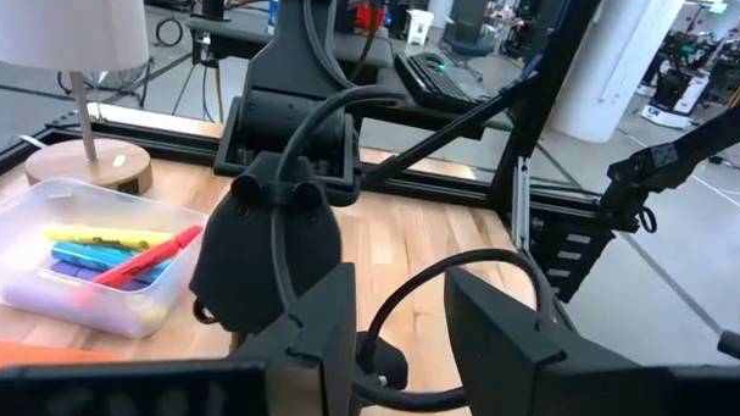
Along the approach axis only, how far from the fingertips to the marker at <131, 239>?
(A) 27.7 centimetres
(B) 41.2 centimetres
(A)
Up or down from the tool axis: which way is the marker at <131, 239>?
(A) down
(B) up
(A)
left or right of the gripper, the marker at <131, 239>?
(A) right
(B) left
(B)
